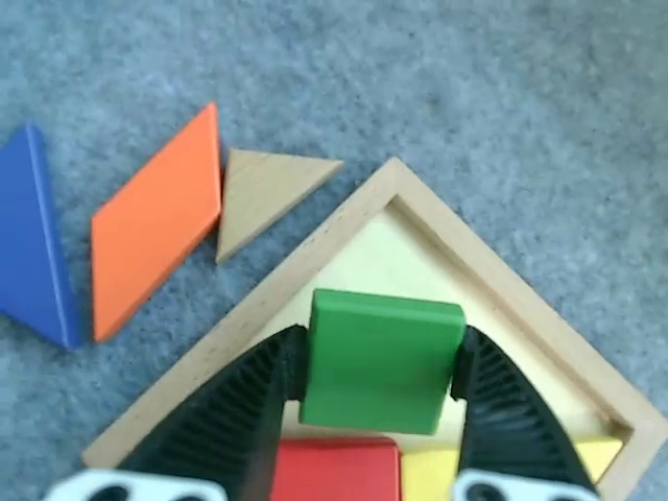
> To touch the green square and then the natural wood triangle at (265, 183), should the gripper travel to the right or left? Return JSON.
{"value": "left"}
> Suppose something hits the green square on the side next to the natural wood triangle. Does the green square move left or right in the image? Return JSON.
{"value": "right"}
